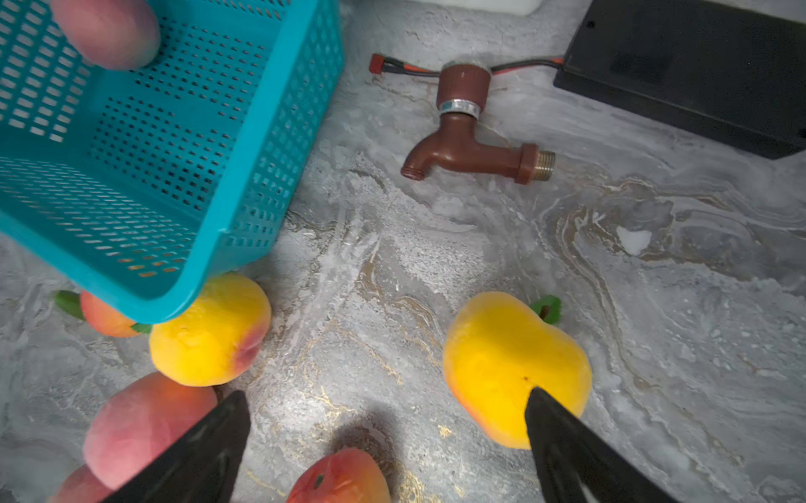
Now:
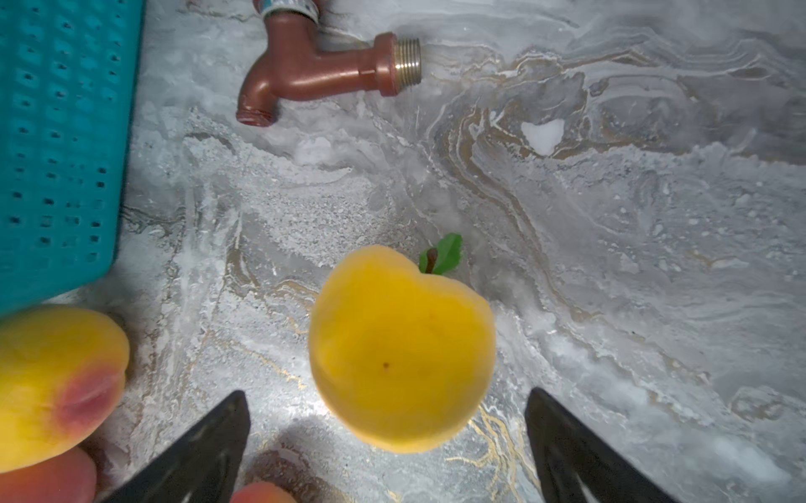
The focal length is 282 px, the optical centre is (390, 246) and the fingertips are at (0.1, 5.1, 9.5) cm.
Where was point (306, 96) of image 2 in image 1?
[459, 169]
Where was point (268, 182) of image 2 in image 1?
[406, 220]
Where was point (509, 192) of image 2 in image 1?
[599, 275]
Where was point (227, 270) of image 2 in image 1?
[359, 277]
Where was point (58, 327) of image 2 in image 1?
[246, 290]
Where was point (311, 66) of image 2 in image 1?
[470, 151]
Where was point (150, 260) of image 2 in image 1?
[299, 254]
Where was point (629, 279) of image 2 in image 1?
[686, 366]
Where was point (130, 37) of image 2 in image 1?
[329, 92]
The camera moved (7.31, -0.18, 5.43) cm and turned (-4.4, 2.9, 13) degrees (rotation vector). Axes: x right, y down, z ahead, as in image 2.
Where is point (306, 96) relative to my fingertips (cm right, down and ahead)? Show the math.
In image 1: (459, 169)
Lens distortion: small
Corrected for the turn = (459, 169) rotated by (4.4, -2.9, -13) degrees = (424, 134)
Parallax in x = 424 − 306 = 118 px
Pixels from centre = 424 − 390 = 34 px
Depth = (focal length × move right − pixels from centre × move ahead) / parallax = (282 × 7.31 − 34 × 5.43) / 118 = (2061.42 − 184.62) / 118 = 1876.8 / 118 = 15.9 cm
Right of the camera ≈ -4.7 cm
Down from the camera ≈ -7.9 cm
Offset = (right, down, depth) − fingertips = (-4.7, -7.9, 15.9) − (0.1, 5.1, 9.5) = (-4.8, -13.0, 6.4) cm
Would the fingertips close on that exact spot? no
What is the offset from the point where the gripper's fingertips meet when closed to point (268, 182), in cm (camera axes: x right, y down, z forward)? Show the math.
In image 1: (406, 220)
Lens distortion: small
Corrected for the turn = (406, 220) rotated by (4.4, -2.9, -13) degrees = (383, 197)
Parallax in x = 383 − 268 = 115 px
Pixels from centre = 383 − 390 = -7 px
Depth = (focal length × move right − pixels from centre × move ahead) / parallax = (282 × 7.31 − (-7) × 5.43) / 115 = (2061.42 − (-38.01)) / 115 = 2099.43 / 115 = 18.3 cm
Right of the camera ≈ -7.9 cm
Down from the camera ≈ -3.9 cm
Offset = (right, down, depth) − fingertips = (-7.9, -3.9, 18.3) − (0.1, 5.1, 9.5) = (-8.0, -9.0, 8.8) cm
Would the fingertips close on that exact spot? no
